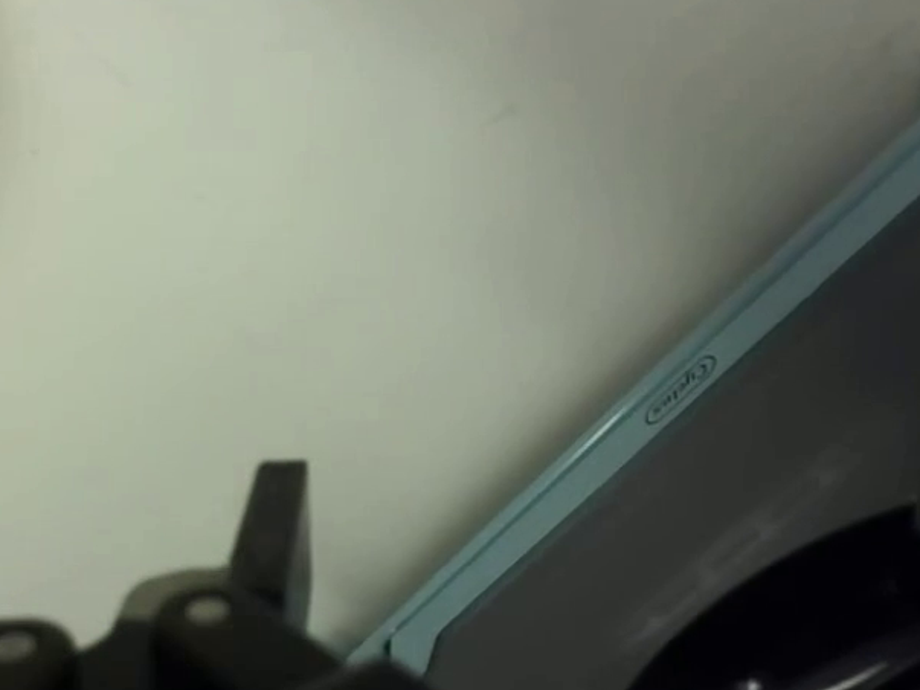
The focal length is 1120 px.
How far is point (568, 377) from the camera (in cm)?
36.1
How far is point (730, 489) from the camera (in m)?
0.369
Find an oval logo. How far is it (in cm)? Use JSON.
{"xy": [675, 394], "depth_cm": 31.0}
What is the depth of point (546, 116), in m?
0.326
